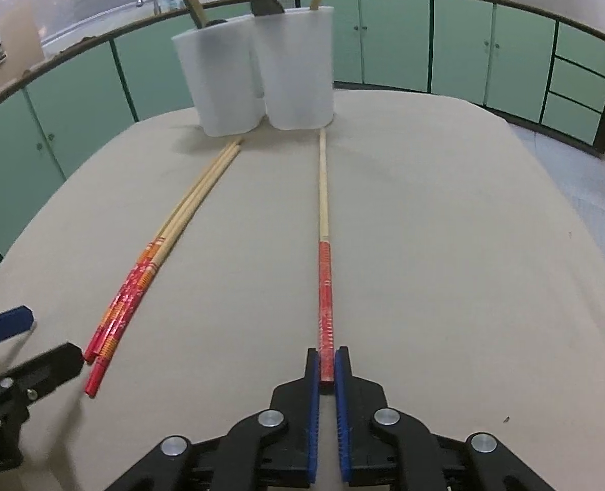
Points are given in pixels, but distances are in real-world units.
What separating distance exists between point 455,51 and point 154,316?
201.2cm

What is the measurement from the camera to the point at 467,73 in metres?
1.487

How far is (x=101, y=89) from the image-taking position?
1040 millimetres

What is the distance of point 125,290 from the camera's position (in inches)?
6.54

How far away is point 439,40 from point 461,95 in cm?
38.1

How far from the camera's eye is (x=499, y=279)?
0.140m

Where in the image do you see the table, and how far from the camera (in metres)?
(480, 261), 0.151 metres

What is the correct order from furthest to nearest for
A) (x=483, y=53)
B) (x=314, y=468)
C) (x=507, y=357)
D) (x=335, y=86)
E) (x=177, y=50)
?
(x=335, y=86)
(x=483, y=53)
(x=177, y=50)
(x=507, y=357)
(x=314, y=468)

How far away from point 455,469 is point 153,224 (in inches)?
9.10

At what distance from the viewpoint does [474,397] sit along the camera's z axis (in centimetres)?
10.1

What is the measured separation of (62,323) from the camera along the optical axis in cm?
16.0

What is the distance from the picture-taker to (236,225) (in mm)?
199

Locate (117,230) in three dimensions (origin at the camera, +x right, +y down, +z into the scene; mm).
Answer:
(-148, -15, 220)

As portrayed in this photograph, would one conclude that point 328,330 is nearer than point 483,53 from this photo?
Yes

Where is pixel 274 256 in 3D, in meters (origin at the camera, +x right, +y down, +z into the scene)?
(-0.016, 0.006, 0.173)

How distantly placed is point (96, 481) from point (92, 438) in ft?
0.074

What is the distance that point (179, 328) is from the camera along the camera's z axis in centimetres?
14.6

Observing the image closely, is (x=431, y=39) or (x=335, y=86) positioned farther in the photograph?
(x=335, y=86)
